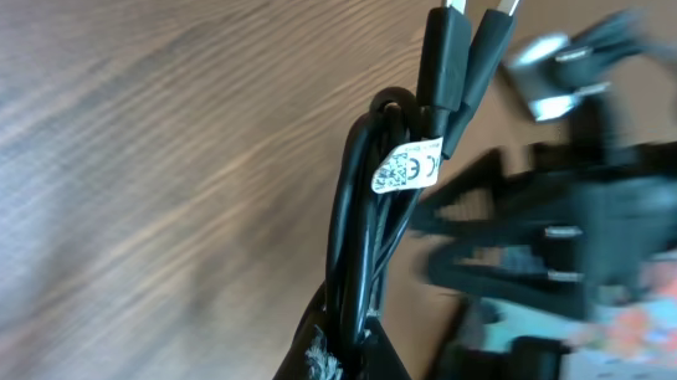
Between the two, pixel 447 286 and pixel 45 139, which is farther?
pixel 45 139

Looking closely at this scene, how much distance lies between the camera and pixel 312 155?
17.61 inches

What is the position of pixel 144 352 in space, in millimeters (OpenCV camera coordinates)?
(-142, 119, 299)

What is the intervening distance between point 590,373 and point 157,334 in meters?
0.418

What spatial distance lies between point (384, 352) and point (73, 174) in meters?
0.290

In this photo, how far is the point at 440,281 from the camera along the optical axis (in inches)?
7.63

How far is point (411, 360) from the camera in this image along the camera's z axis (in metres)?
0.514

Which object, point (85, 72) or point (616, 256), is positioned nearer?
point (616, 256)

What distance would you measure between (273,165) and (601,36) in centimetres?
29.8

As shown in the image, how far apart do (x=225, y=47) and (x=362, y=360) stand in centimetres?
37.7

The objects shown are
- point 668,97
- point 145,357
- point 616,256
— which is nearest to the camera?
point 616,256

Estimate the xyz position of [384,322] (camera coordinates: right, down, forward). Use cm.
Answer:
(5.6, 16.1, 48.9)

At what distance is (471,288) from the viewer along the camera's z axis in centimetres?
19.1

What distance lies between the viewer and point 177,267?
1.067ft

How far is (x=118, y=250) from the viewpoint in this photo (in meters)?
0.298

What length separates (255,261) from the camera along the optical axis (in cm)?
37.7

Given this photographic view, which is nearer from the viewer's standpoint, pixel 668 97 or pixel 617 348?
pixel 668 97

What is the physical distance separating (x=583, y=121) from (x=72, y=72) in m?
0.332

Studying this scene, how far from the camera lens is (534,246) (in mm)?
185

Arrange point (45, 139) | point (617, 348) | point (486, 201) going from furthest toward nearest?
point (617, 348) > point (45, 139) > point (486, 201)

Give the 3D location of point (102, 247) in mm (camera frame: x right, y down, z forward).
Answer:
(-167, 41, 290)

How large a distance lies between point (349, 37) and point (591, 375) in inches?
18.79

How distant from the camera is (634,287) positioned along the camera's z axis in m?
0.177
